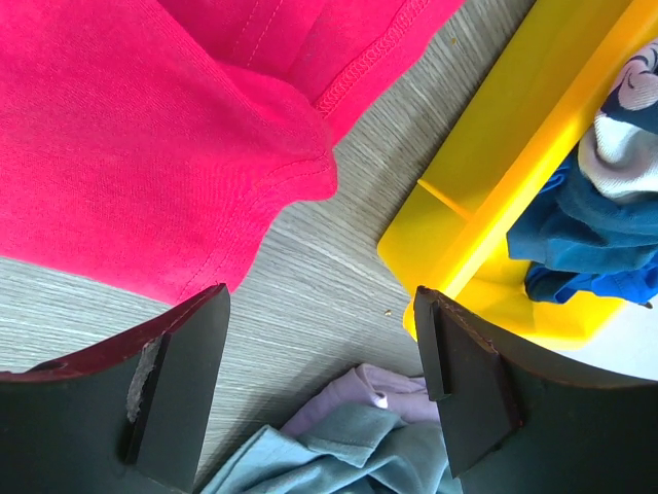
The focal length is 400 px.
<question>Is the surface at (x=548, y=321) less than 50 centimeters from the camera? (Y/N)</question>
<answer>Y</answer>
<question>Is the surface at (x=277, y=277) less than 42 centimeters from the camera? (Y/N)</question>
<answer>Y</answer>
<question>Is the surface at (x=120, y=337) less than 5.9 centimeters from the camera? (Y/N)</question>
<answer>N</answer>
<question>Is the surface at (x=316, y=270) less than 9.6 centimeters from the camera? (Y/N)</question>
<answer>N</answer>
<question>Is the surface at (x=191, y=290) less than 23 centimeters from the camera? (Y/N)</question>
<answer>Y</answer>
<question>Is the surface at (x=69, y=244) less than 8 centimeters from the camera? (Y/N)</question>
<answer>N</answer>
